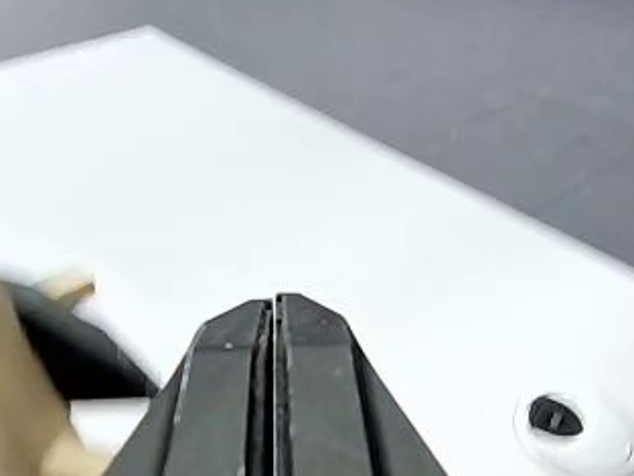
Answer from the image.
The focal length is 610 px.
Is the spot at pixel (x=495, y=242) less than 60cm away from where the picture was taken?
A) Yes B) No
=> A
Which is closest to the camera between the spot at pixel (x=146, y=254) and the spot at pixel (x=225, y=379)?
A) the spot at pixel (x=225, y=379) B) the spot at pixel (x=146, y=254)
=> A
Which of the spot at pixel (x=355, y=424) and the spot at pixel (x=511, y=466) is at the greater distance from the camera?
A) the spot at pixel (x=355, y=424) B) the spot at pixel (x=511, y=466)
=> B
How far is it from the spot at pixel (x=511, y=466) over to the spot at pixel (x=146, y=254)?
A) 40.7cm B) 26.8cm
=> B
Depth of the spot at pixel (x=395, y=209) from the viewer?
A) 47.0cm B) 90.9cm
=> A
